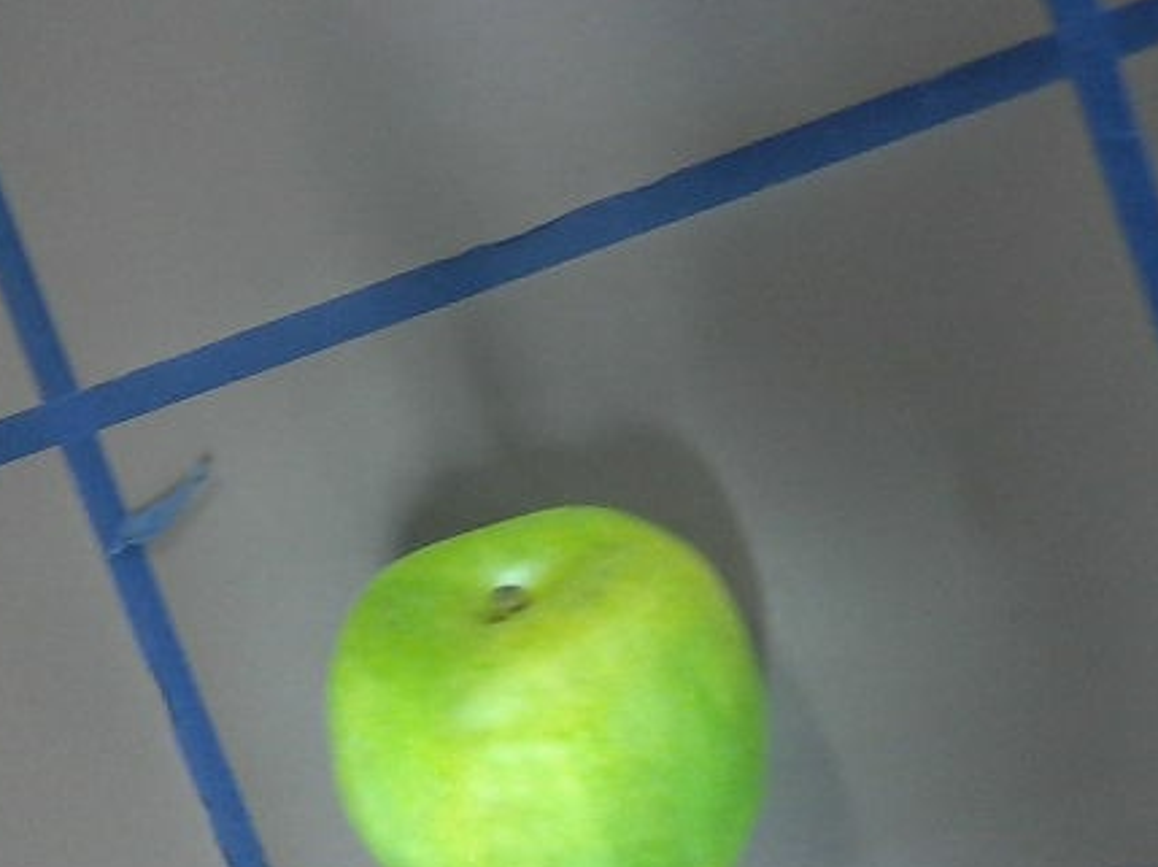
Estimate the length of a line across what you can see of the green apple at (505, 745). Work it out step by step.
Physical size ≈ 8.0 cm
Edge pixels: (338, 787), (760, 682)
Apparent size = √((760 - 338)² + (787 - 682)²) = 435 px
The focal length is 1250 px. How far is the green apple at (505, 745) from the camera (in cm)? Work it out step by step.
Depth = focal length × physical size / apparent size = 1250 × 8.0 / 435 = 23.0 cm
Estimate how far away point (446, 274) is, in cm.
27.3
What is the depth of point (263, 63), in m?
0.274
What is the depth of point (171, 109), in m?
0.277
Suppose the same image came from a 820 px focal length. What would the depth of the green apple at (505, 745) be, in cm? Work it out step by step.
Depth = focal length × physical size / apparent size = 820 × 8.0 / 435 = 15.1 cm
